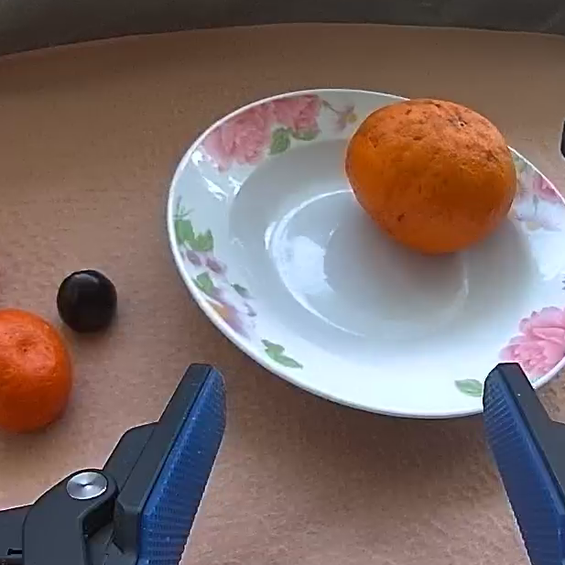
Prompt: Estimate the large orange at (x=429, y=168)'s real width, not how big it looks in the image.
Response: Close to 6.9 centimeters.

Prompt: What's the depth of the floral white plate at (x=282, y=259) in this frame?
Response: Estimated at 23.0 centimeters.

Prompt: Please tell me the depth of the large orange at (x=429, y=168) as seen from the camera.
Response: Roughly 21.4 centimeters.

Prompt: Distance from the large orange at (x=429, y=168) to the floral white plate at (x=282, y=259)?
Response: Around 7.0 centimeters.

